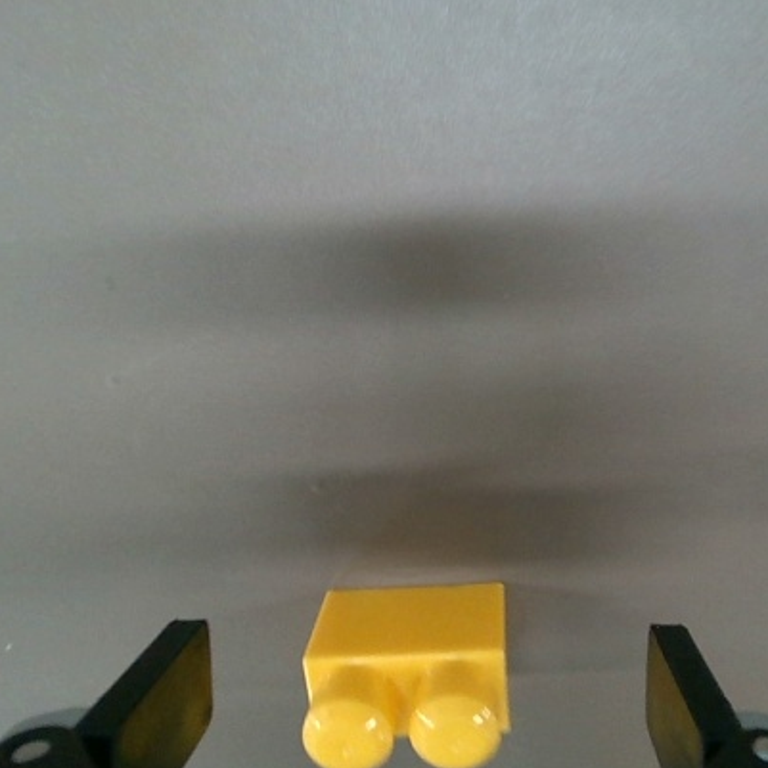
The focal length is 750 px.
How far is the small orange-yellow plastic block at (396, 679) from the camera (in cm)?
23.0
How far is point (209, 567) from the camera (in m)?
0.260
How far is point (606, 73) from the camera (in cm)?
21.1
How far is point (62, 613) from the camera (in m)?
0.266
